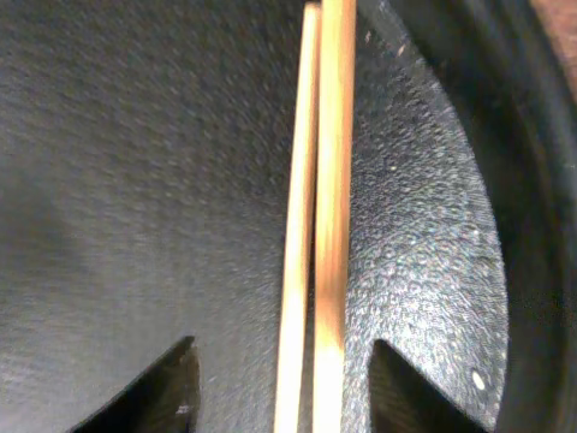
What's the camera depth reading for point (428, 361)? Round it. Say it as you would aloud. Answer: Twelve centimetres.
Compute the norm of the vector from point (517, 349) to point (232, 250). Round it. Say it as you would aloud. Answer: Nine centimetres.
Estimate the distance from the camera to point (463, 132). Round it. Say it as you would aloud. Answer: Ten centimetres.
